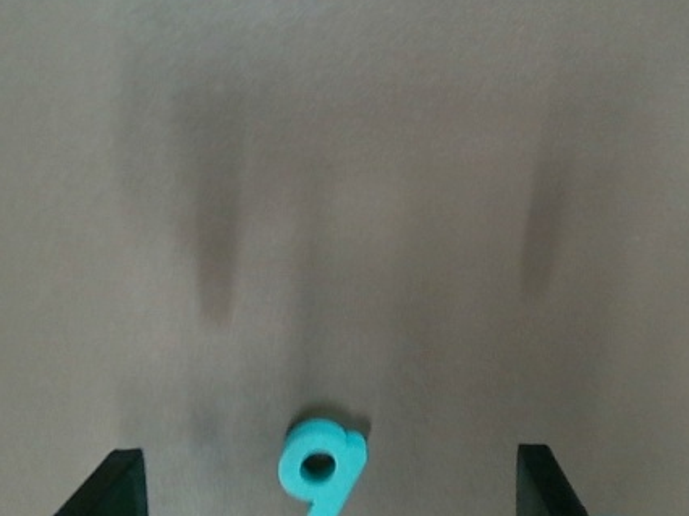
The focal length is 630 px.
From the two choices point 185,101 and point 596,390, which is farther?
point 596,390

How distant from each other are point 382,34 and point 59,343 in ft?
0.421

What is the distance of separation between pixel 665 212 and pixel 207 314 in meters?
0.140

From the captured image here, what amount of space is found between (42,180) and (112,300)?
0.038m

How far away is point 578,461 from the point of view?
0.206 m

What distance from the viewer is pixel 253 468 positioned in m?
0.202

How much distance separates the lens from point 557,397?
0.654 feet

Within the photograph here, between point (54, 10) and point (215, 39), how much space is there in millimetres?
42

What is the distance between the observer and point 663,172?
18.1 cm

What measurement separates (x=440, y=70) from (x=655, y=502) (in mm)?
162

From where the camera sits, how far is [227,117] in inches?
6.76

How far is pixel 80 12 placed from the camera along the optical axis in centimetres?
16.3

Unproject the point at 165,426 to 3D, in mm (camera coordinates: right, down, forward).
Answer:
(-54, 51, 196)

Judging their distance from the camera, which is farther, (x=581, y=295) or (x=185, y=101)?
(x=581, y=295)

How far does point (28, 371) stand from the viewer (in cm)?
18.9

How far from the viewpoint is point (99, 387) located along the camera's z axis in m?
0.192

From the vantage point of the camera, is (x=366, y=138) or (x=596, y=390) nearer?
(x=366, y=138)

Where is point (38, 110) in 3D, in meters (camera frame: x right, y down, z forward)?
(-0.082, -0.040, 0.169)

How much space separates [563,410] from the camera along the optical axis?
0.201m

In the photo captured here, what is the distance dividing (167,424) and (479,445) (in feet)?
0.321

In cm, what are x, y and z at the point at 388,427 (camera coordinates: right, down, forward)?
(1.4, 5.3, 20.0)
